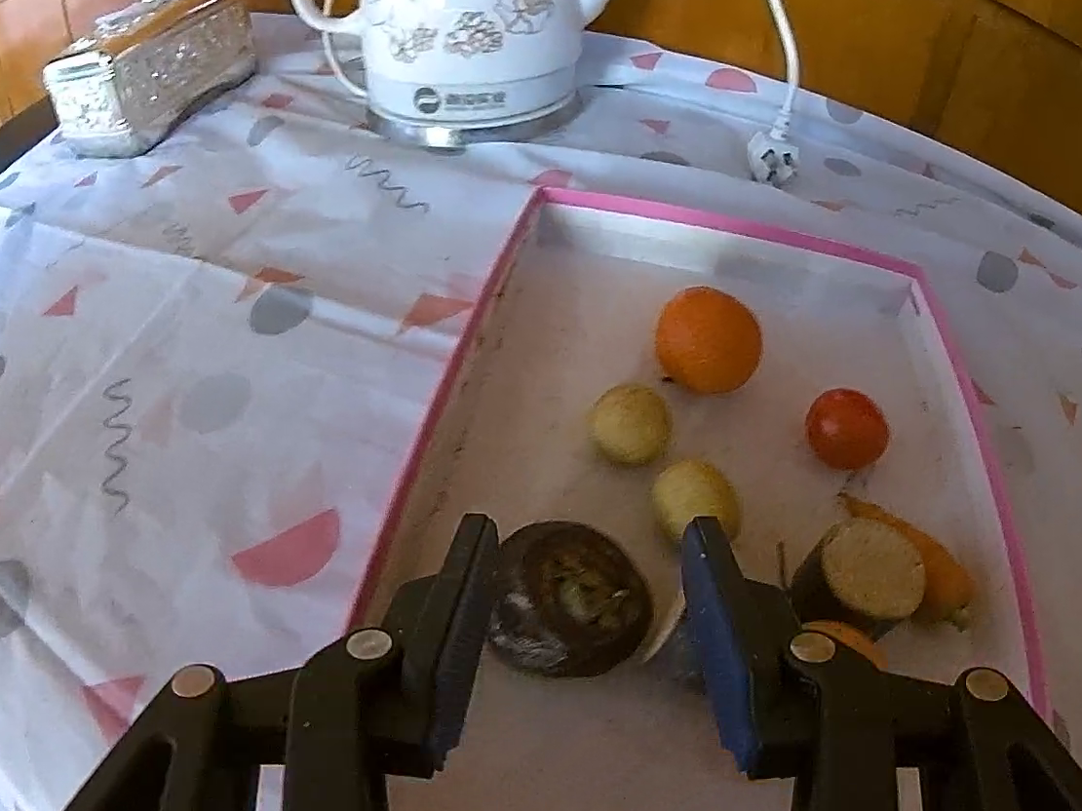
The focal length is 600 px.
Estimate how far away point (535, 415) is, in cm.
20.5
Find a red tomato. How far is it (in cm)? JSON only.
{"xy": [848, 434], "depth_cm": 18.8}
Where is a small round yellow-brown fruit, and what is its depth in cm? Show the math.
Position in the image: (632, 425)
Edges: (629, 383), (629, 465)
Apparent span = 465 − 383 = 82 px
Physical span ≈ 2.6 cm
Depth = focal length × physical span / apparent span = 600 × 2.6 / 82 = 19.0 cm
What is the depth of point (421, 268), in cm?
25.9
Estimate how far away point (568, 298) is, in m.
0.249
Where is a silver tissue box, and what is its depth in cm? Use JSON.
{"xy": [172, 51], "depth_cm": 33.2}
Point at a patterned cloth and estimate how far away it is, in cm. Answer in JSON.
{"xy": [117, 425], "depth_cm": 18.4}
